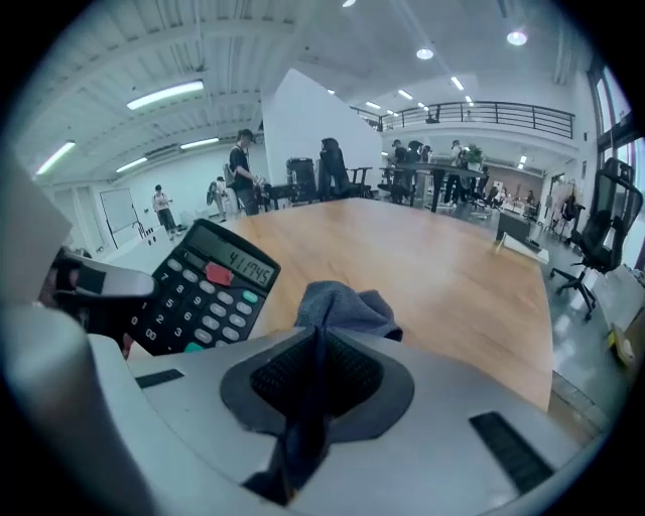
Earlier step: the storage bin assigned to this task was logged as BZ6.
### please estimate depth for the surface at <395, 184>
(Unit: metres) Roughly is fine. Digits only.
2.1

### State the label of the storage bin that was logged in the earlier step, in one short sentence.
The storage bin was logged as BZ6.

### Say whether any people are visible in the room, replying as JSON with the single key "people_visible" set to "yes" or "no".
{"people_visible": "yes"}

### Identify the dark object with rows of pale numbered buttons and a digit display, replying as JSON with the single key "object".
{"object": "calculator"}

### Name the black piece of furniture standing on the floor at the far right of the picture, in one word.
Chair

